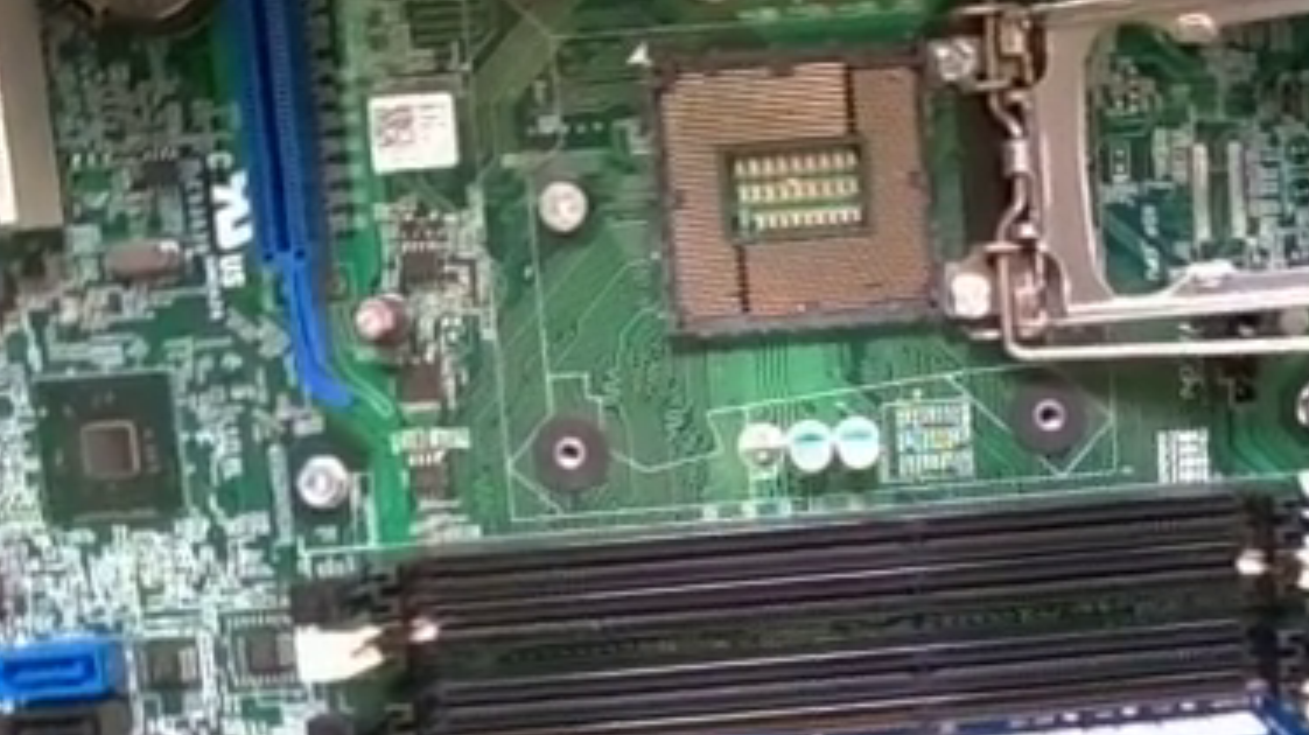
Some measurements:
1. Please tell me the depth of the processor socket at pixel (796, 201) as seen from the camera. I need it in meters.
about 0.213m
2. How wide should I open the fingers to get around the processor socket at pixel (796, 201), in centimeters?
about 4.0cm
